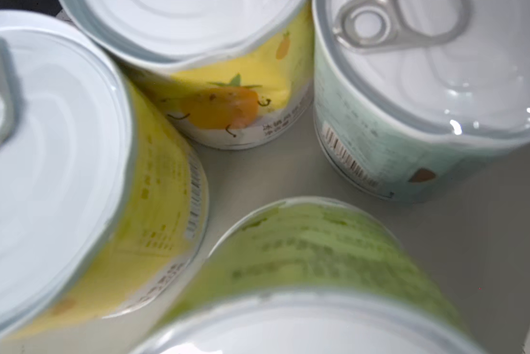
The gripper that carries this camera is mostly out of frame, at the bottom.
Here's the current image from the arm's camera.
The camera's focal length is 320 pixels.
Q1. Relative to the TCP, is the yellow can at column 38, row 197 off to the right?
A1. No.

